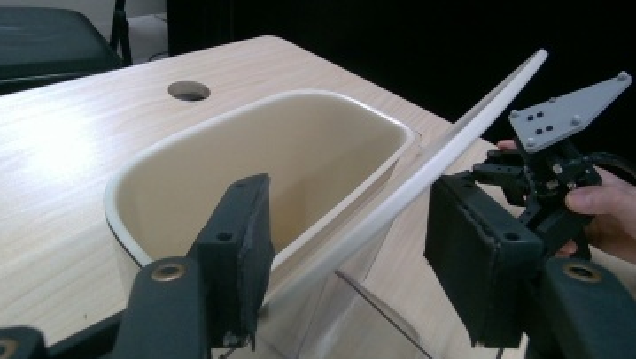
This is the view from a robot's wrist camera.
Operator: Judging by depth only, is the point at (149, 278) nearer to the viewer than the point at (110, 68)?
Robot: yes
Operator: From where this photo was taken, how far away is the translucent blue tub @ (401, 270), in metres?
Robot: This image doesn't seem to have a translucent blue tub in it.
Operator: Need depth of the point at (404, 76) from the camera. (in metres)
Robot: Roughly 0.970 m from the viewpoint.
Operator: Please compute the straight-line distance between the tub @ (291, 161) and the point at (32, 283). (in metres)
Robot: Around 0.184 m.
